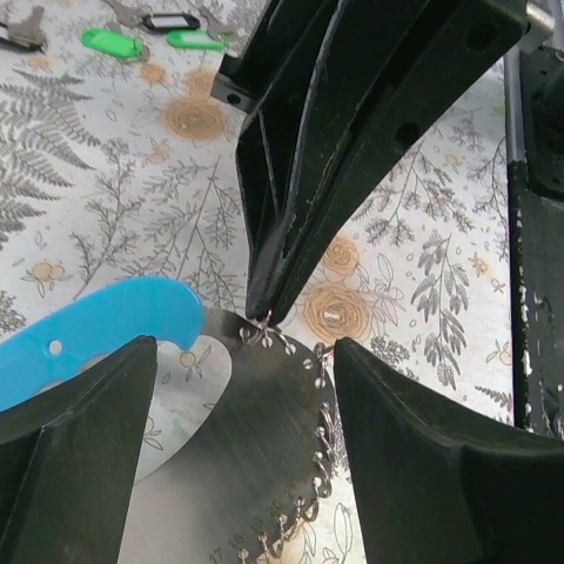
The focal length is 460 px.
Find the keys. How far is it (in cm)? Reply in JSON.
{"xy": [111, 42], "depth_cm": 34.5}
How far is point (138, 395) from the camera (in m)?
0.127
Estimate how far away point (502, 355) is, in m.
0.264
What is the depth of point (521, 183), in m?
0.340
